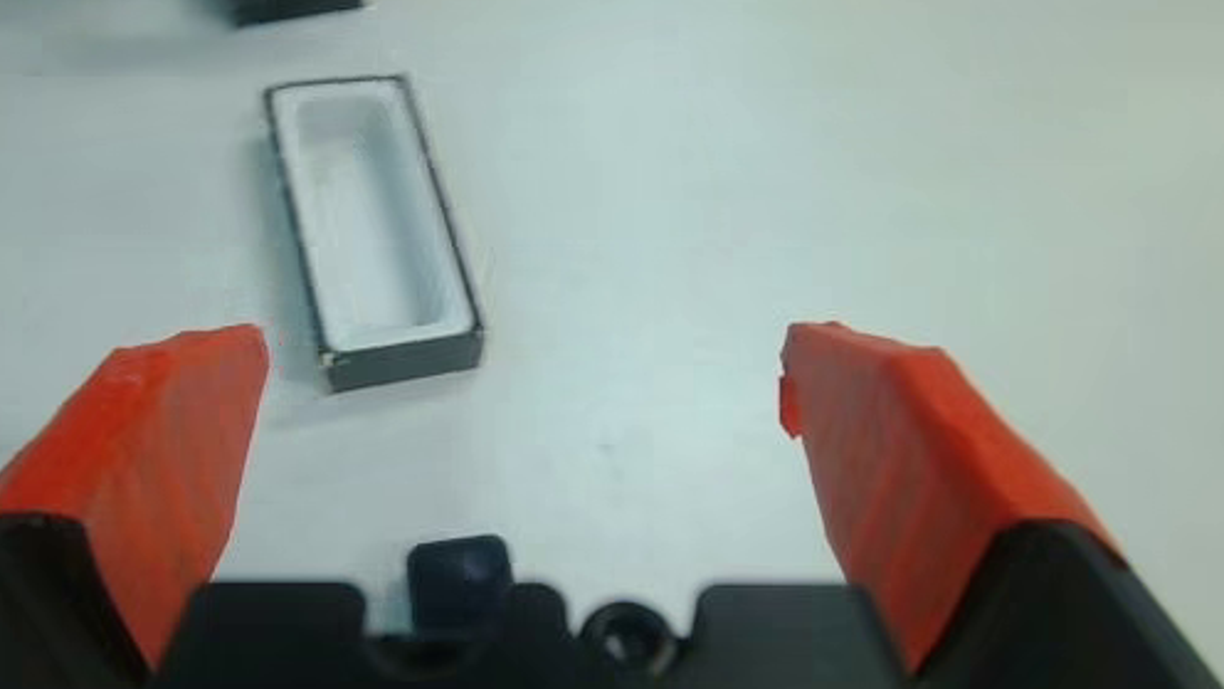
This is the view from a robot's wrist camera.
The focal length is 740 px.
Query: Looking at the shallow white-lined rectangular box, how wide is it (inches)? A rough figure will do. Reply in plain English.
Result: The span of the shallow white-lined rectangular box from edge to edge is 2 inches.
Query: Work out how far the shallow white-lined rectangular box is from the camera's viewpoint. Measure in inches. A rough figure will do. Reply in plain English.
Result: The picture puts the shallow white-lined rectangular box at a depth of 9 inches.
